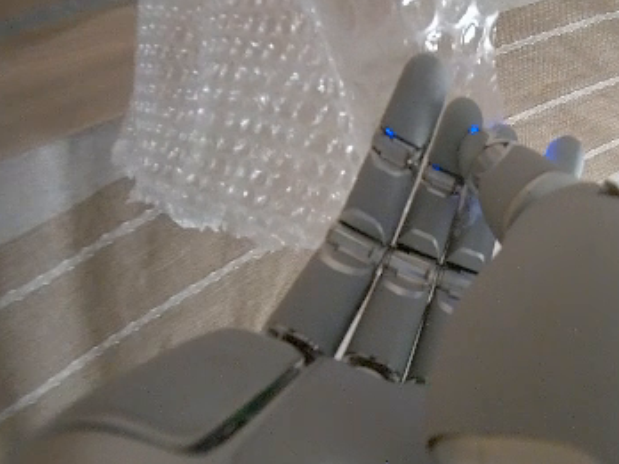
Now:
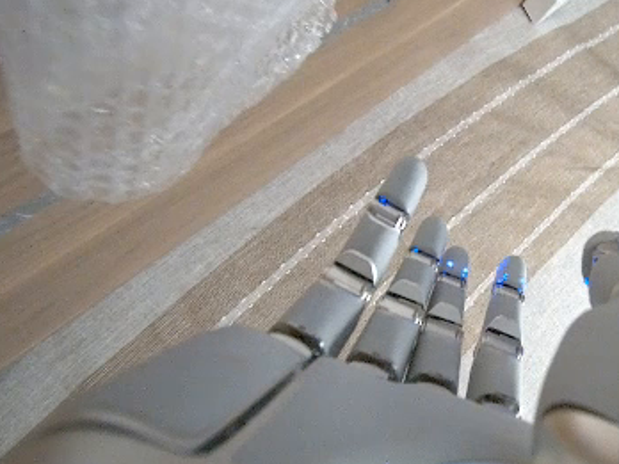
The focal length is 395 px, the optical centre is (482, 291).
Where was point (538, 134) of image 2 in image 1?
[598, 73]
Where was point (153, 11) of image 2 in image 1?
out of view
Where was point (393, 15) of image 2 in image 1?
out of view
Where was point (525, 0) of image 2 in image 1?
out of view
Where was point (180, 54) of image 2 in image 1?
out of view
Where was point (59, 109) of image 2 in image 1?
out of view
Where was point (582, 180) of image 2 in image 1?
out of view
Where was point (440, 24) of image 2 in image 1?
out of view
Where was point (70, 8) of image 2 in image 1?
out of view
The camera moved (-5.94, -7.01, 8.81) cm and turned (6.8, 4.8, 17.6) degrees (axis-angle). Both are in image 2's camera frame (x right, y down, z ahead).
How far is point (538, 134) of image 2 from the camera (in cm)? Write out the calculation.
Same point in image 1: (598, 73)
Lens distortion: small, but non-square pixels can throw off triangulation
Estimated depth ~ 74.7 cm
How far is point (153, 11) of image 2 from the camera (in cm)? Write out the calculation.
Same point in image 1: out of view, so can't triangulate
Estimated depth ~ 18.4 cm
